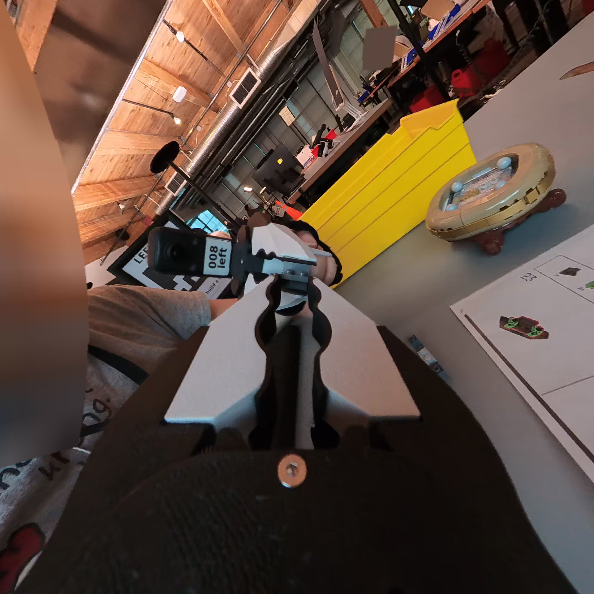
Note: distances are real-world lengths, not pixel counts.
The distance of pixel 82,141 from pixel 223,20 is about 3.28 metres.
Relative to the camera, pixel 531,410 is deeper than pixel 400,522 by 0.10 metres.
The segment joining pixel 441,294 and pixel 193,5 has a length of 5.70 metres.
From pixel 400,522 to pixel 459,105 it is 4.25 metres.
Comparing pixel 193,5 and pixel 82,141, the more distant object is pixel 193,5.
